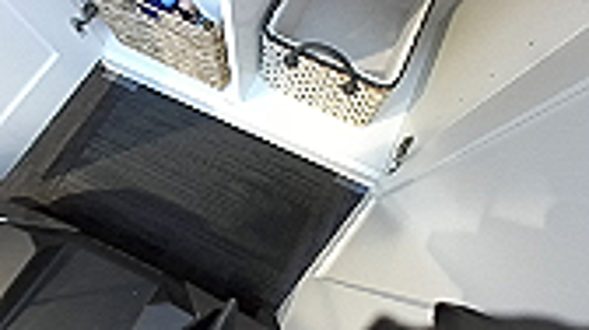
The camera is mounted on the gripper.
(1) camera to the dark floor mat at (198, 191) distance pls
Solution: ~31.3 in
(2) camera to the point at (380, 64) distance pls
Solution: ~31.7 in
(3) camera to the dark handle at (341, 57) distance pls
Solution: ~23.9 in
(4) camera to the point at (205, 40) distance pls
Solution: ~24.3 in
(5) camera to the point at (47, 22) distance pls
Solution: ~24.1 in
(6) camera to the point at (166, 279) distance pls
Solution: ~22.2 in
